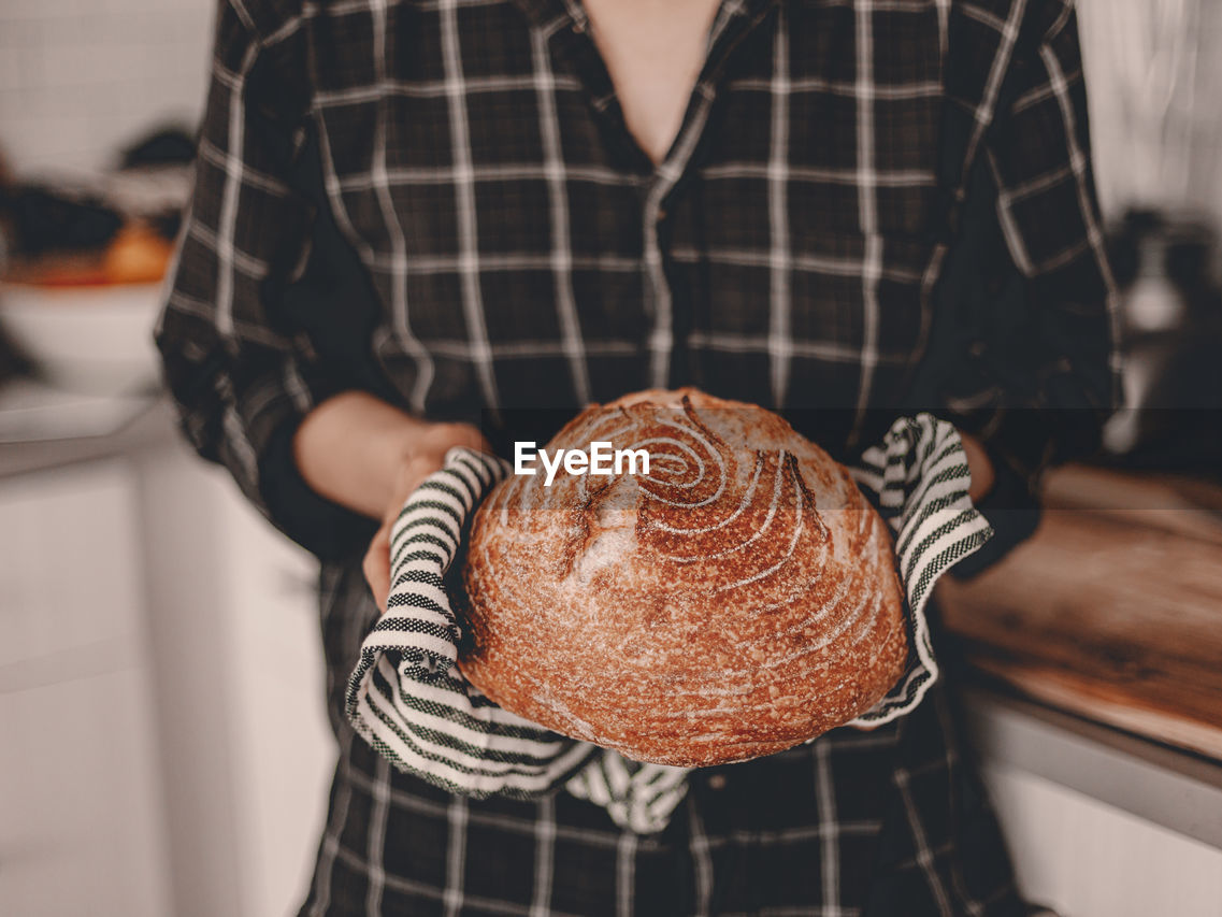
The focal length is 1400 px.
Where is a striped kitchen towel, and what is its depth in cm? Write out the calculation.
Pixel: (544, 760)
Endpoints: (351, 716), (983, 524)
Span in pixels = √((983 - 351)² + (716 - 524)²) = 661 px
Physical span ≈ 32.3 cm
Distance from the camera = focal length × physical span / span in pixels = 1400 × 32.3 / 661 = 68.4 cm
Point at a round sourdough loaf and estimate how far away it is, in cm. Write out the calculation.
Pixel: (687, 588)
Endpoints: (468, 584), (902, 597)
Span in pixels = √((902 - 468)² + (597 - 584)²) = 434 px
Physical span ≈ 20.2 cm
Distance from the camera = focal length × physical span / span in pixels = 1400 × 20.2 / 434 = 65.2 cm
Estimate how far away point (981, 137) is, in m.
0.836
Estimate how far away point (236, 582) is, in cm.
150.4
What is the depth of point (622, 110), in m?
0.819
